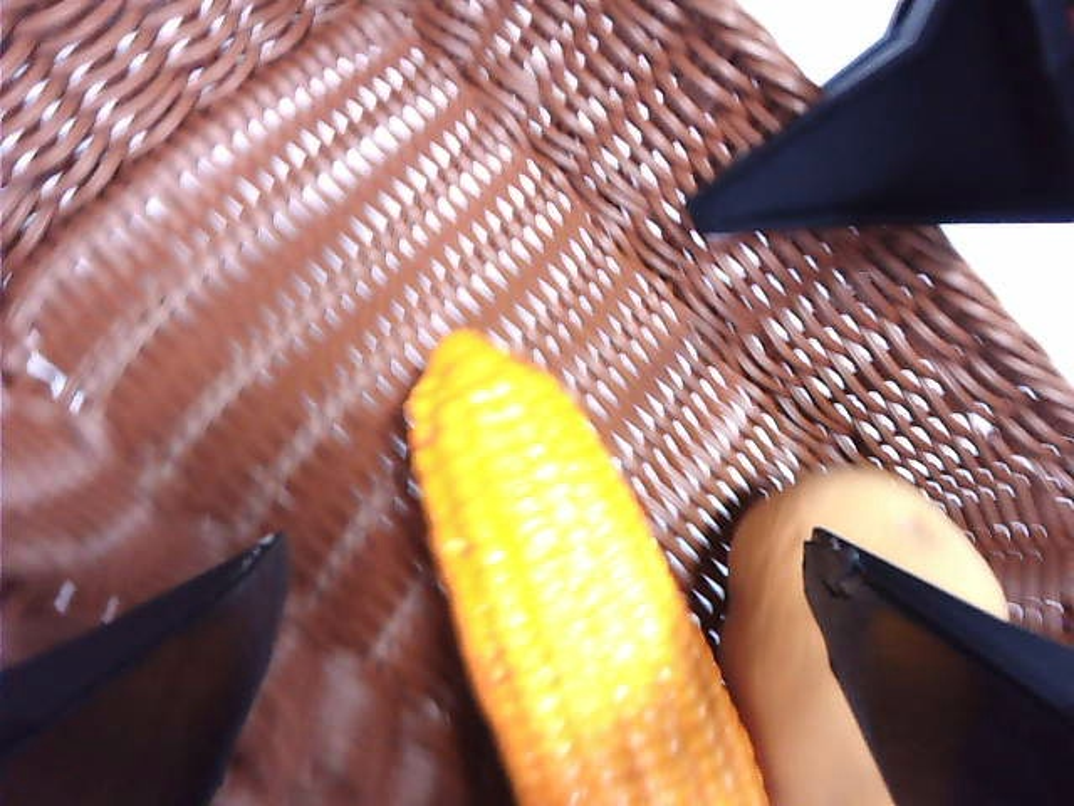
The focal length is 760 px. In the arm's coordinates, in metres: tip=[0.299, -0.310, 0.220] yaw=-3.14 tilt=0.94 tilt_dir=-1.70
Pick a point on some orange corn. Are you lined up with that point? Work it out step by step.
Orange corn: pixel (563, 603)
Spot straight below the gripper: (529, 601)
Gap right in the picture: about 0.007 m
Gap up in the picture: about 0.000 m
Picture right, in the arm's axes = (cos(yaw), sin(yaw)) = (cos(-3.14), sin(-3.14)) = (-1.000, -0.002)
Picture up, in the arm's axes = (-sin(yaw), cos(yaw)) = (0.002, -1.000)
Move = gap right * picture right + gap up * picture up = 0.007 * (-1.000, -0.002) + 0.000 * (0.002, -1.000) = (-0.007, 0.000) m
Goal = tip + move = (0.299, -0.310) + (-0.007, 0.000) = (0.292, -0.310) m
Length of the move = sqrt((-0.007)^2 + 0.000^2) = 0.007 m
Lined up (within 0.02 m)? 0.007 < 0.02, so yes
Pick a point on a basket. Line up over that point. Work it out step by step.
Basket: pixel (334, 252)
Spot straight below the gripper: (529, 601)
Gap right in the picture: about -0.052 m
Gap up in the picture: about 0.090 m
Picture right, in the arm's axes = (cos(yaw), sin(yaw)) = (cos(-3.14), sin(-3.14)) = (-1.000, -0.002)
Picture up, in the arm's axes = (-sin(yaw), cos(yaw)) = (0.002, -1.000)
Move = gap right * picture right + gap up * picture up = -0.052 * (-1.000, -0.002) + 0.090 * (0.002, -1.000) = (0.052, -0.090) m
Goal = tip + move = (0.299, -0.310) + (0.052, -0.090) = (0.351, -0.400) m
Length of the move = sqrt(0.052^2 + (-0.090)^2) = 0.104 m
Already lined up (within 0.02 m)? 0.104 >= 0.02, so no
